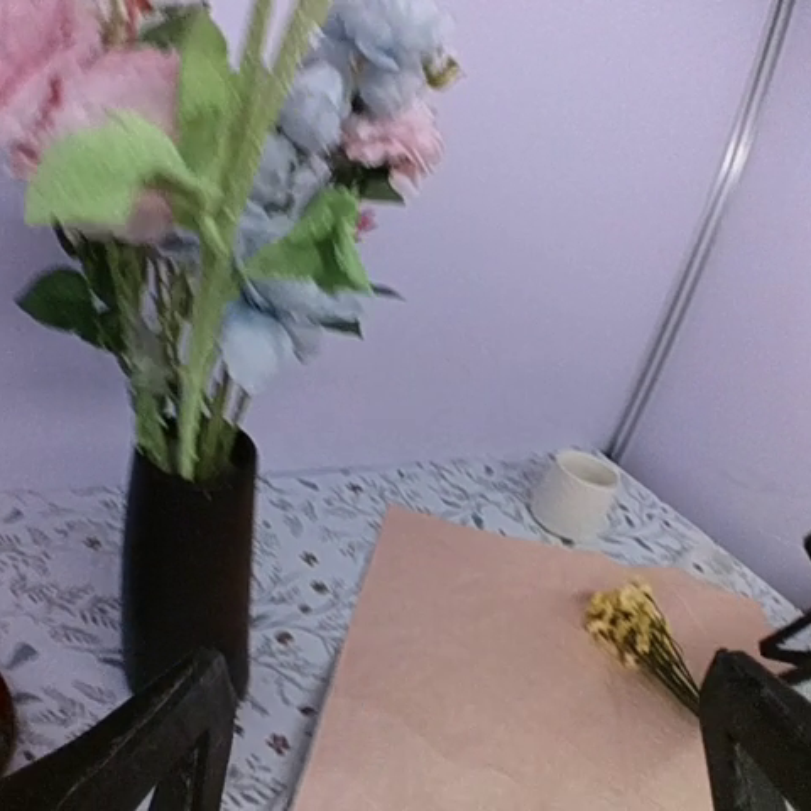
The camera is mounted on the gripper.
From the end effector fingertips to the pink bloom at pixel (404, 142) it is 28.4cm.
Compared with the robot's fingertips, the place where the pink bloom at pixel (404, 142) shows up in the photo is higher.
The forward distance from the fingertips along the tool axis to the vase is 15.0cm.
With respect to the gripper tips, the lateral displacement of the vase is 15.1cm to the left.
